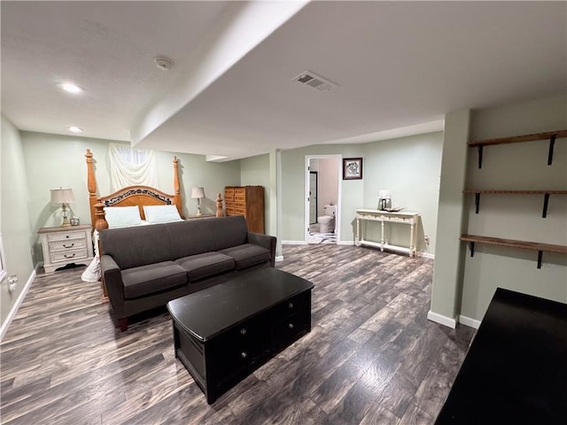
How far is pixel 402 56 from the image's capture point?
47.3 inches

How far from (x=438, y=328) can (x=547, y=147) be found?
1819mm

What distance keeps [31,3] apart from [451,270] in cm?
356

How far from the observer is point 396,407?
146cm

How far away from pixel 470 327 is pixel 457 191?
1353mm

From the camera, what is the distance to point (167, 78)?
2.02 metres

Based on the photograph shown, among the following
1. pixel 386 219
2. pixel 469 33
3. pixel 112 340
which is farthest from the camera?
pixel 386 219

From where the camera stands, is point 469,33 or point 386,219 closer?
point 469,33

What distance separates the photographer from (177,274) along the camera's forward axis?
8.25 feet

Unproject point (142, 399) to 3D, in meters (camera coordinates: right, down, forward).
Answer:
(-0.94, 1.25, 1.52)

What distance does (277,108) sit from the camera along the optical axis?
195cm

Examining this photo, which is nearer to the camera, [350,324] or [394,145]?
[350,324]

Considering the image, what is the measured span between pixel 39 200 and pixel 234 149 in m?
3.52

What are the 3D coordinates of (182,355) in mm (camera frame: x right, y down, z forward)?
(-798, 1136, 1815)

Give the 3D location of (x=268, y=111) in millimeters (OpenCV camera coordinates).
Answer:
(-128, -891, 2010)

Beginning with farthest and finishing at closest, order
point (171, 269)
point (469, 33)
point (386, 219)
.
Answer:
point (386, 219) > point (171, 269) > point (469, 33)

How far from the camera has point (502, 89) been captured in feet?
5.40

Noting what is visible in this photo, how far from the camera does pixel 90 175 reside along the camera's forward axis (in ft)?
14.1

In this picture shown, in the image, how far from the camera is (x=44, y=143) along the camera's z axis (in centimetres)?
400

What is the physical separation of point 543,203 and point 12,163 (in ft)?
19.4

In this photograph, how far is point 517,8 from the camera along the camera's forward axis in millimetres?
891

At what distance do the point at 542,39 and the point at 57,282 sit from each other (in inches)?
217
